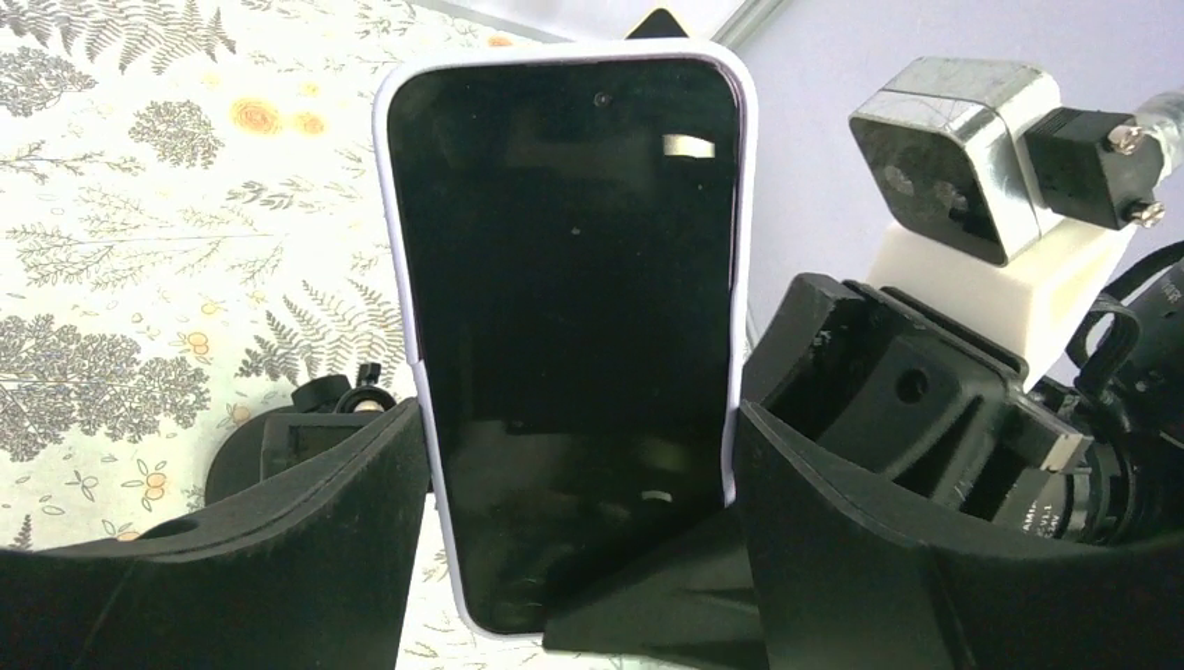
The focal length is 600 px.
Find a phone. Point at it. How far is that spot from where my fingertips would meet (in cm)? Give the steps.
Where the fingertips would meet: pixel (586, 417), depth: about 14.9 cm
Phone: pixel (564, 150), depth: about 11.9 cm
Ahead = object depth - fingertip depth = 11.9 - 14.9 = -3.0 cm
Right of the fingertips: about -0.4 cm
Down from the fingertips: about -5.7 cm
Straight-line distance = sqrt(ahead^2 + right^2 + down^2) = sqrt((-3.0)^2 + (-0.4)^2 + (-5.7)^2) = 6.5 cm
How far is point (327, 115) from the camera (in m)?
0.525
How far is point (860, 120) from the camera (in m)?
0.149
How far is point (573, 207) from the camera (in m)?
0.123
